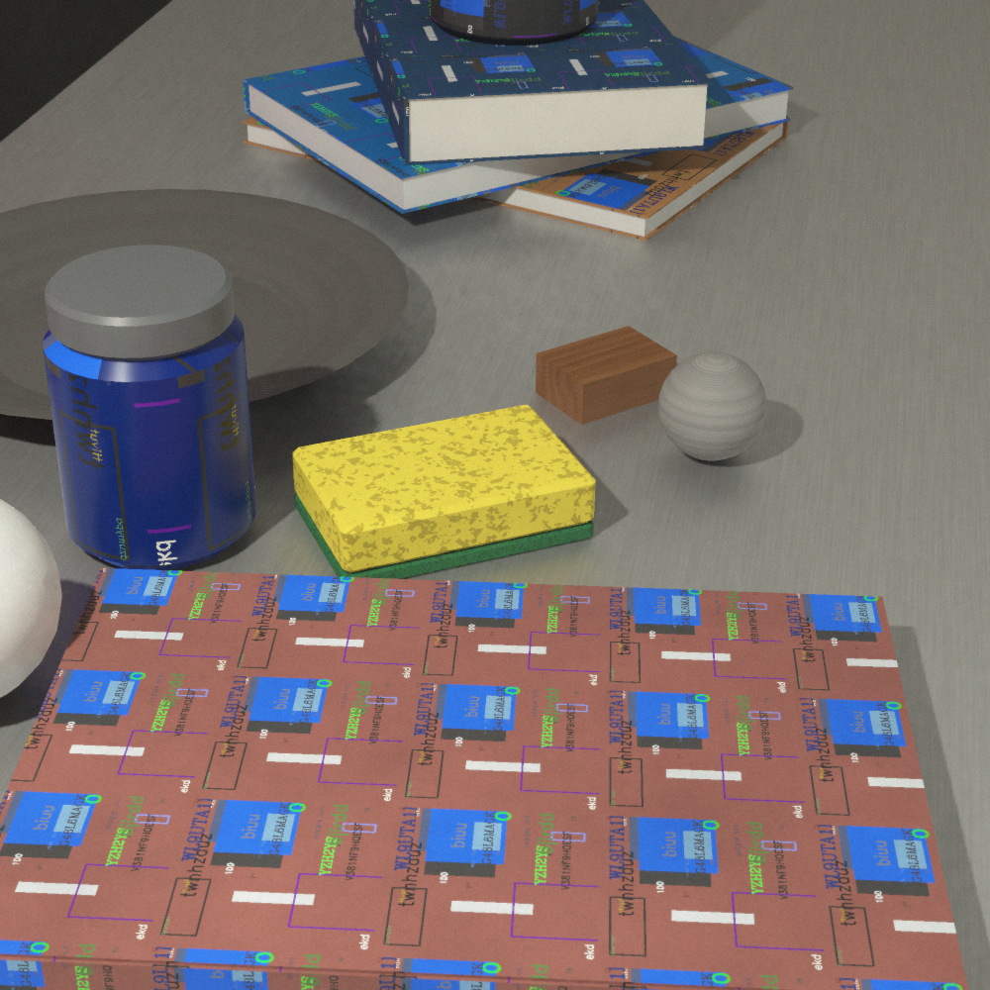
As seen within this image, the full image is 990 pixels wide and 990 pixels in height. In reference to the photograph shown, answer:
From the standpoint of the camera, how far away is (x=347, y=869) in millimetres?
477

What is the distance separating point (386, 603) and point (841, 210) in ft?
1.363

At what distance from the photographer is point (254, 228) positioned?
83.9 cm

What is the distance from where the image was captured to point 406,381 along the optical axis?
0.746 m

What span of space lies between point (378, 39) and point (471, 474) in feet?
1.210

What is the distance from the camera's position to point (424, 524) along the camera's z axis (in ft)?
2.023

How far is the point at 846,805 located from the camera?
1.640ft

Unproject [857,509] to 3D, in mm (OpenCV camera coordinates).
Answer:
(129, 5, 666)

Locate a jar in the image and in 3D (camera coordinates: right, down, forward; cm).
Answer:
(149,406), at (-10.9, -2.8, 59.0)

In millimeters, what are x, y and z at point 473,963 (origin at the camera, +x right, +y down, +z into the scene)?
(-5, 112, 449)

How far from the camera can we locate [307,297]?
2.612ft

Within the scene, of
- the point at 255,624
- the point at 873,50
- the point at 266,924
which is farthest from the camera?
the point at 873,50

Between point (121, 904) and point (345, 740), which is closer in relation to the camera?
point (121, 904)

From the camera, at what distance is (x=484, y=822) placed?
493 millimetres

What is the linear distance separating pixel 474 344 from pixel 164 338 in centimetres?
21.5

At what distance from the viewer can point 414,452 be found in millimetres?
649

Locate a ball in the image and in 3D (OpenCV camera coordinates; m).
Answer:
(712, 406), at (0.078, -0.032, 0.669)

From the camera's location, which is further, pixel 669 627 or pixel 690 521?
pixel 690 521

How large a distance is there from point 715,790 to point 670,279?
371 millimetres
